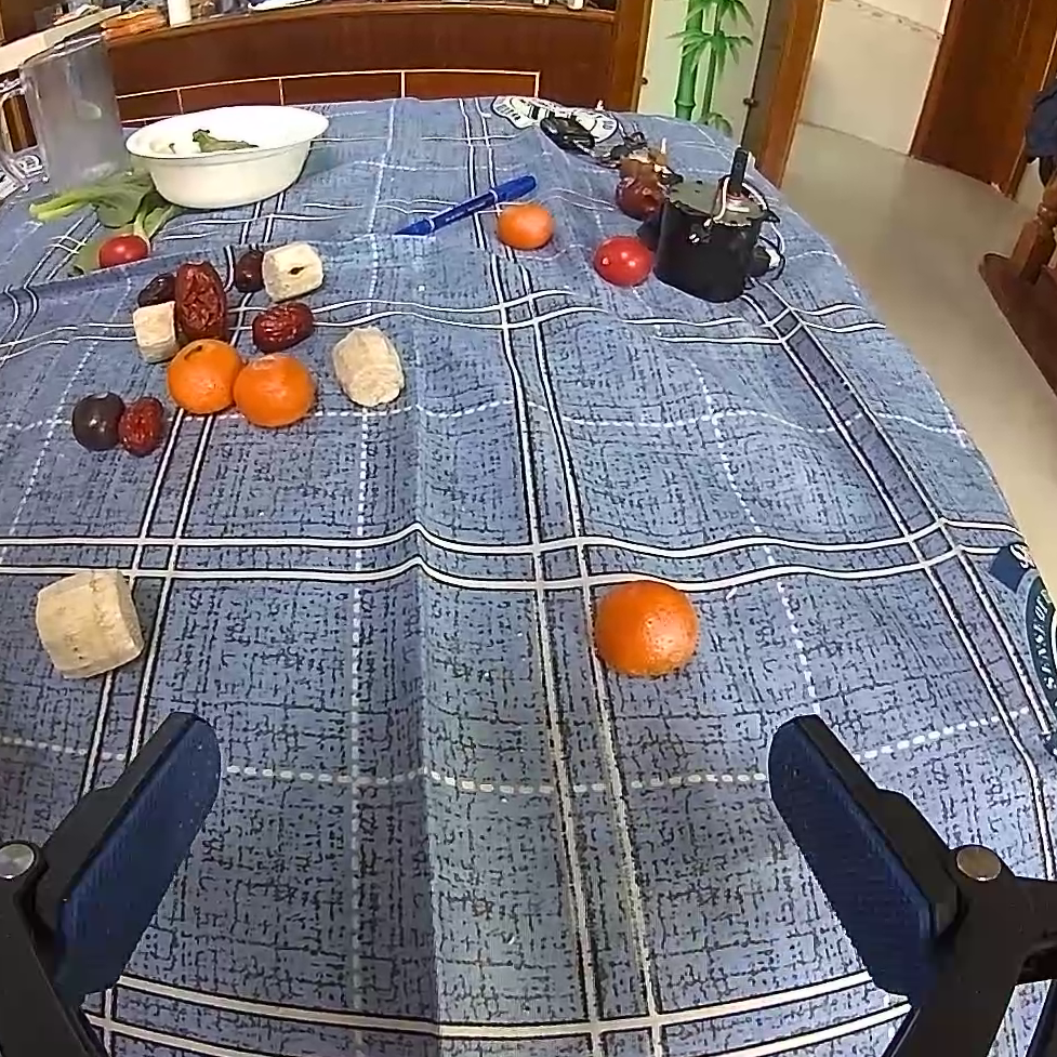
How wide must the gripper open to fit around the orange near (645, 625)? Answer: Around 3.1 cm
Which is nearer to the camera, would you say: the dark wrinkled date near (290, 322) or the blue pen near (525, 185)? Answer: The dark wrinkled date
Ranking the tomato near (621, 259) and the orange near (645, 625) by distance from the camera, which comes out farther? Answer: The tomato
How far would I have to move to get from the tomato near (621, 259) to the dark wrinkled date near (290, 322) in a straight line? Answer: Around 18.0 cm
